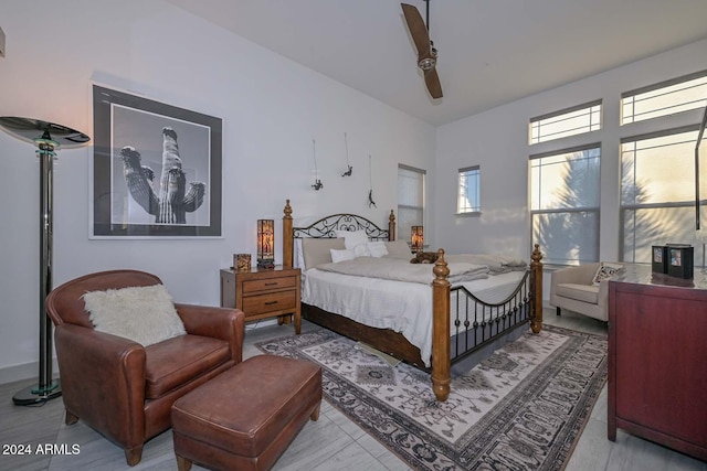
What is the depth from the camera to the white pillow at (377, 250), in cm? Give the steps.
Edge pixels: (367, 249), (387, 249)
True span across the line of sight: about 28.1 cm
Span in the image = 387 - 367 = 20 px
Focal length: about 290 px
Distance from the camera = focal length * true span / span in the image = 290 * 28.1 / 20 = 407.4 cm
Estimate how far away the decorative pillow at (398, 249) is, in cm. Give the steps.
Edge pixels: (385, 242), (410, 258)
True span across the line of sight: about 45.8 cm
Span in the image = sqrt((410 - 385)^2 + (258 - 242)^2) = 30 px
Distance from the camera = focal length * true span / span in the image = 290 * 45.8 / 30 = 442.7 cm
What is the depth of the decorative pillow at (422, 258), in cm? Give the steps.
Edge pixels: (411, 258), (438, 258)
True span across the line of sight: about 28.2 cm
Span in the image = 438 - 411 = 27 px
Distance from the camera = focal length * true span / span in the image = 290 * 28.2 / 27 = 302.9 cm
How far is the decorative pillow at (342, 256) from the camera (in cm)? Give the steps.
Edge pixels: (331, 257), (354, 252)
True span across the line of sight: about 30.5 cm
Span in the image = sqrt((354 - 331)^2 + (257 - 252)^2) = 24 px
Distance from the camera = focal length * true span / span in the image = 290 * 30.5 / 24 = 368.5 cm
